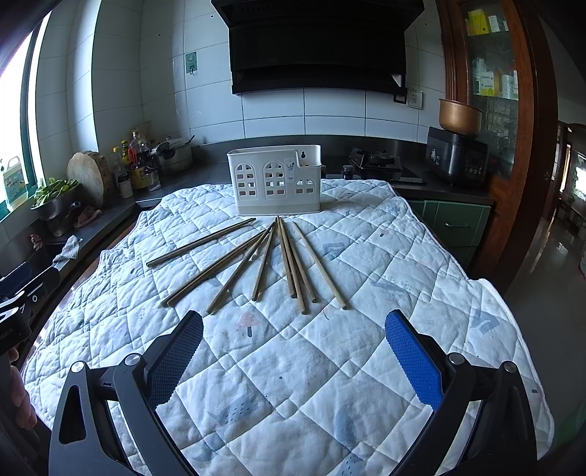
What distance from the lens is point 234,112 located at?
1.035m

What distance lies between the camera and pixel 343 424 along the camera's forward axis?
0.149 m

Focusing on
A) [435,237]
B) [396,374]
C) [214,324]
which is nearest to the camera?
[396,374]

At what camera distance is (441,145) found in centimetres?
75.0

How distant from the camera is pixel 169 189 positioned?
83.4cm

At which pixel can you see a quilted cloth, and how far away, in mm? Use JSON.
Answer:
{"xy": [366, 256], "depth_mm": 352}

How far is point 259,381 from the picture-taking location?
191mm

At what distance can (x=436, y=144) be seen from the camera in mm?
783

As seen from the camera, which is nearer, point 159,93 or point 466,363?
point 466,363

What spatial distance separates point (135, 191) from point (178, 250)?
781mm

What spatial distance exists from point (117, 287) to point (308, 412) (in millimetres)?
367

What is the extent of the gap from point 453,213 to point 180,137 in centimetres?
145.7

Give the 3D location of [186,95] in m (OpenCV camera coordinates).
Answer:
(-0.601, -0.875, 0.957)

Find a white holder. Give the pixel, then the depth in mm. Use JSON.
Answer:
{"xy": [275, 183], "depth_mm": 454}

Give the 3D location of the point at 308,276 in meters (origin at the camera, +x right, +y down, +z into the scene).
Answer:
(0.024, 0.040, 0.323)

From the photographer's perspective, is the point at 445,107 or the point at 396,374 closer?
the point at 396,374

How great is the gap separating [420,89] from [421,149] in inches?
14.55

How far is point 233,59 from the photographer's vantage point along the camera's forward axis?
79.1cm

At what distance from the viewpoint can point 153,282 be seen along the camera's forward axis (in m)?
0.318
